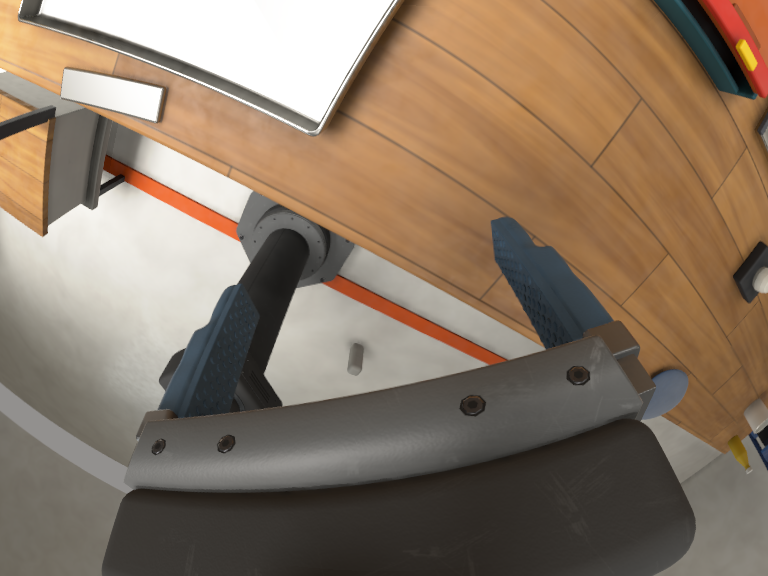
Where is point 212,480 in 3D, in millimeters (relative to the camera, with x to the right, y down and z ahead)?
(-34, 38, 58)

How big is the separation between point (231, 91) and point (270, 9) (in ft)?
0.337

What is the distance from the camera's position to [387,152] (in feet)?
1.284

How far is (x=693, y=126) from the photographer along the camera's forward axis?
33.3 centimetres

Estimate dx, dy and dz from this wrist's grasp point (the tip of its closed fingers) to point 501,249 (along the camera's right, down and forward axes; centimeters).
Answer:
(5.4, -0.8, -1.8)

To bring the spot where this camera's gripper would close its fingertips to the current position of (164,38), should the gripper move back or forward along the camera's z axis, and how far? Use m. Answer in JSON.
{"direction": "forward", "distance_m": 0.144}

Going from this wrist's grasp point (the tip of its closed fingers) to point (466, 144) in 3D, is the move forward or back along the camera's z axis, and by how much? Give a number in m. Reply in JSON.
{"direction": "forward", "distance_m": 0.228}

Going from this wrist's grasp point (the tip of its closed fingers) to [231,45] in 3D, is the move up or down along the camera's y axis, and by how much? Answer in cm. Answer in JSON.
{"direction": "up", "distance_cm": 26.2}

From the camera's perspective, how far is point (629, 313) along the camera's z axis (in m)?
0.513

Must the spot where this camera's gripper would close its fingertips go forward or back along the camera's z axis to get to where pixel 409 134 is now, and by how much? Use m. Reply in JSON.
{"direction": "forward", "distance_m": 0.225}

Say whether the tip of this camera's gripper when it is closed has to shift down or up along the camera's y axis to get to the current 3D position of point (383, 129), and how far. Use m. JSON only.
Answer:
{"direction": "up", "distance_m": 0.169}

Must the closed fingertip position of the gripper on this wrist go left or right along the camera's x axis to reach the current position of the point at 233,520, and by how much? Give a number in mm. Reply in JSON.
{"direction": "left", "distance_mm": 19}

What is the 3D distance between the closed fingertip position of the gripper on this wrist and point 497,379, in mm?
98

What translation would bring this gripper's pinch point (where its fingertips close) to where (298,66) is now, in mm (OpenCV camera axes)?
(-85, -231, 177)

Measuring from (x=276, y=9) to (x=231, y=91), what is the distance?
0.343 feet

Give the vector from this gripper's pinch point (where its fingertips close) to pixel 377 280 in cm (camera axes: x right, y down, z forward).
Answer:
(-2.0, -2.4, 135.6)

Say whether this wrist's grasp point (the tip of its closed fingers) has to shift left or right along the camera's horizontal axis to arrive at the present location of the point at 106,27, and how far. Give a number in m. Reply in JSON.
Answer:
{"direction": "left", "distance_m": 0.347}

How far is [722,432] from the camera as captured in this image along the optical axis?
2.656ft

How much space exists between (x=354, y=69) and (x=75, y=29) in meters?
0.396

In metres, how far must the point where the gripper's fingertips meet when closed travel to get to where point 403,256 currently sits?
0.316
